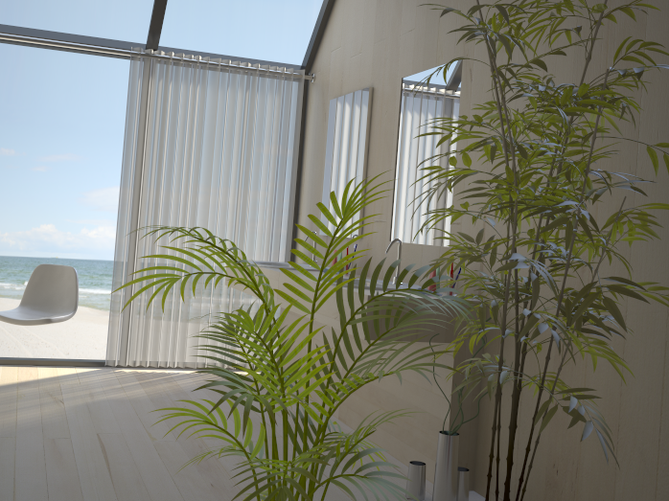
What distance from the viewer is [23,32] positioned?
526 cm

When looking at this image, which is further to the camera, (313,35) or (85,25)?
(85,25)

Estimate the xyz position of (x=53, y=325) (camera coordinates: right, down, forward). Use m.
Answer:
(-5.09, 1.35, 15.19)

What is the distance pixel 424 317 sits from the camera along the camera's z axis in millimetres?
3438

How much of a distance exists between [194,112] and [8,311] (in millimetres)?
1727

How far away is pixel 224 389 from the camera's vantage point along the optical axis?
17.0 feet

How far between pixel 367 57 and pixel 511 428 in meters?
3.04

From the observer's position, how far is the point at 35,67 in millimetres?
14877

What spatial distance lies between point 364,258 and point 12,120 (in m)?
11.9

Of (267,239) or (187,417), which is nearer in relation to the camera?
(187,417)

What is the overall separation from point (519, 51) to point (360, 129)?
1.59m

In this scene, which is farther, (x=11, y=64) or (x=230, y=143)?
(x=11, y=64)

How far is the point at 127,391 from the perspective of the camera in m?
4.88

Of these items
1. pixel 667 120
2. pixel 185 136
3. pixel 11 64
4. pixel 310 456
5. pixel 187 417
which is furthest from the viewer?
pixel 11 64

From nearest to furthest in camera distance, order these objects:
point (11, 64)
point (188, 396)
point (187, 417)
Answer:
point (187, 417) → point (188, 396) → point (11, 64)

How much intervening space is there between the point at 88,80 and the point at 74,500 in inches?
523

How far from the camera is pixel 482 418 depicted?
11.6ft

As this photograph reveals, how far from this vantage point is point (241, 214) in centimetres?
575

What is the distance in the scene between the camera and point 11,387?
470cm

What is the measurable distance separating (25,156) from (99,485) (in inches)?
507

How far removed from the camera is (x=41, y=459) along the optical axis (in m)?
3.43

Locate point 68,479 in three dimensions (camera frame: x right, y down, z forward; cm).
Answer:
(-101, 87, 321)

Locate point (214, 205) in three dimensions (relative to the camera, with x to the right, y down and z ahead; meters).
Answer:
(-0.81, -0.30, 5.63)
